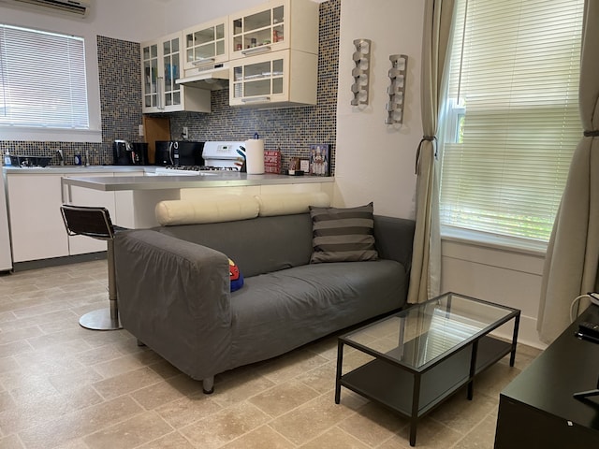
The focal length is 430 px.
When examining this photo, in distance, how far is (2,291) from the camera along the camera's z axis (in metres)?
3.41

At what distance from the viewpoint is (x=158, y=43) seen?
487cm

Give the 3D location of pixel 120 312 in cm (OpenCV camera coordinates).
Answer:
(-106, 52, 252)

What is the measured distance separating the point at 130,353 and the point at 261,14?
9.53 feet

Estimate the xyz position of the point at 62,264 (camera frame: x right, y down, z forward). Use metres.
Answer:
(-2.35, 0.39, 4.23)

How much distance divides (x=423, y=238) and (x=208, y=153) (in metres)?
2.82

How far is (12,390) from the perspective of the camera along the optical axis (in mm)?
2039

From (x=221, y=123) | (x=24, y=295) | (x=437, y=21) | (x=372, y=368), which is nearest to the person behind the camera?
(x=372, y=368)

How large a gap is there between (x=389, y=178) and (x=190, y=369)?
2.06m

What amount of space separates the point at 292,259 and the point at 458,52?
5.83ft

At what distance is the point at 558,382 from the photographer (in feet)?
4.18

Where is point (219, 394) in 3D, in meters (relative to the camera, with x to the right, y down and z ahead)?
(-0.38, 0.82, 2.05)

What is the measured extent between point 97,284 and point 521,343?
3.27 m

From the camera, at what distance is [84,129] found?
4859 millimetres

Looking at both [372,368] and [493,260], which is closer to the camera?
[372,368]

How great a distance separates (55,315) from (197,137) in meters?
2.76

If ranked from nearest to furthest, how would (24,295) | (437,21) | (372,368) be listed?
(372,368) → (437,21) → (24,295)

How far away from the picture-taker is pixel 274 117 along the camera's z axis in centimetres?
412

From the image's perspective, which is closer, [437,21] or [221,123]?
[437,21]

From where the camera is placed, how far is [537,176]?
8.42 feet

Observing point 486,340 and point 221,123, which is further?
point 221,123

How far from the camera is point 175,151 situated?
4840 millimetres

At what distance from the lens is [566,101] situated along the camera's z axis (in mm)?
2414
